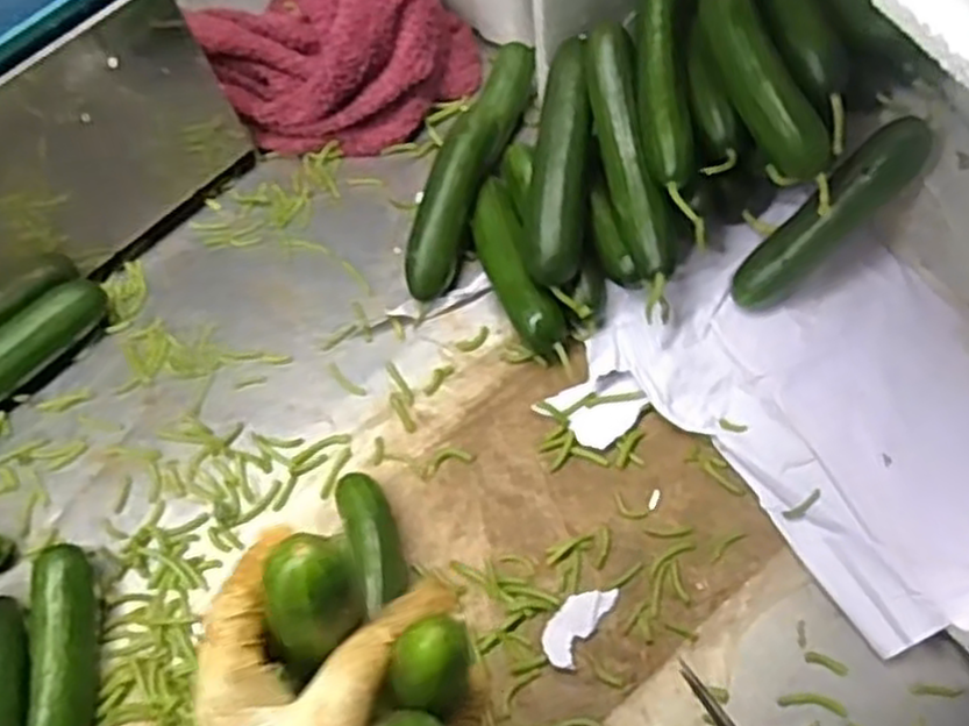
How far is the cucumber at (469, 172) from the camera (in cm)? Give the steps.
Edges: (521, 43), (412, 297)
Real size: about 17.9 cm
Size in the image = sqrt((521 - 412)^2 + (297 - 43)^2) = 276 px
Focal length: about 890 px
Depth = focal length * real size / size in the image = 890 * 17.9 / 276 = 57.7 cm
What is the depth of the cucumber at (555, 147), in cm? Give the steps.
Edges: (568, 38), (552, 287)
Real size: about 14.8 cm
Size in the image = sqrt((568 - 552)^2 + (287 - 38)^2) = 250 px
Depth = focal length * real size / size in the image = 890 * 14.8 / 250 = 52.7 cm
